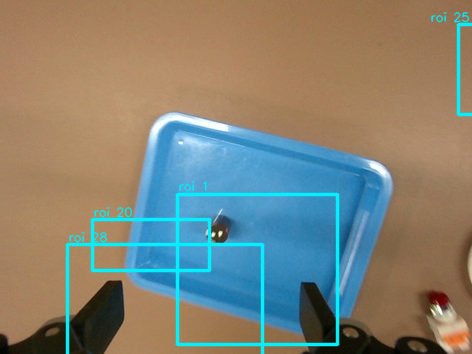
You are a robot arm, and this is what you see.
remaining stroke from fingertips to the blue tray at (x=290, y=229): 0.276 m
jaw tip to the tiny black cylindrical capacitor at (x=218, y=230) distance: 0.238 m
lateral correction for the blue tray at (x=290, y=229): right 0.098 m
